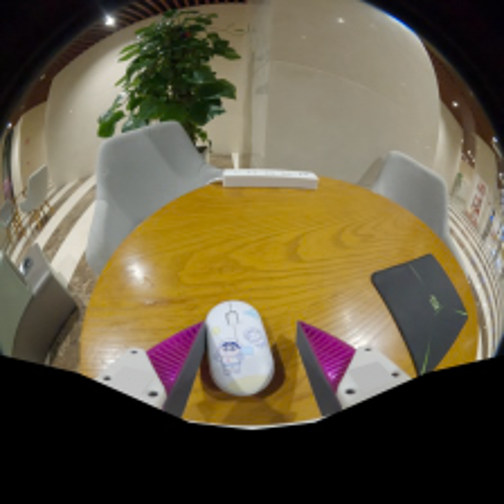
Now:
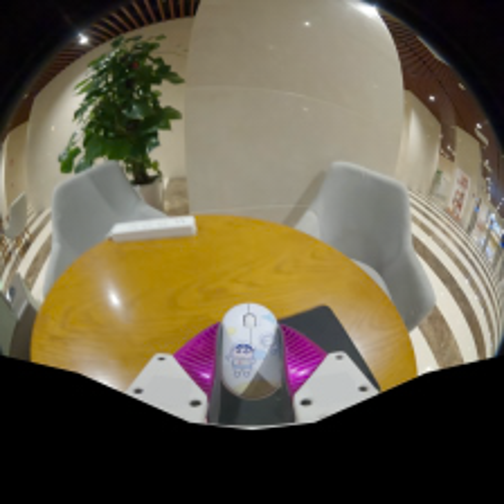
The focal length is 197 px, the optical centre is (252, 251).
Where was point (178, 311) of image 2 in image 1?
[345, 248]
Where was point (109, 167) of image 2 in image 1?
[169, 126]
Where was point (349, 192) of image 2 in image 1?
[404, 179]
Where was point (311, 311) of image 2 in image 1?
[425, 257]
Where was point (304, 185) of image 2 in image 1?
[364, 168]
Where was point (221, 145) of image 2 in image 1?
[300, 118]
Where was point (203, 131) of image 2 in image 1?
[285, 103]
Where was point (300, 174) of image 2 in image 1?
[362, 157]
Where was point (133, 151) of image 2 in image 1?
[192, 116]
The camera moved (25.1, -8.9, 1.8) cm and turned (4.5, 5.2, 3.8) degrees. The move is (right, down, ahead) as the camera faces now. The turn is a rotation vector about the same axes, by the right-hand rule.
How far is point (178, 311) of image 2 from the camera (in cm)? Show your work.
Match in image 1: (345, 248)
Lens distortion: too large to triangulate
Estimated depth ~ 30.0 cm
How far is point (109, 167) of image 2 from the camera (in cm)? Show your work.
Match in image 1: (169, 126)
Lens distortion: too large to triangulate
Estimated depth ~ 77.3 cm
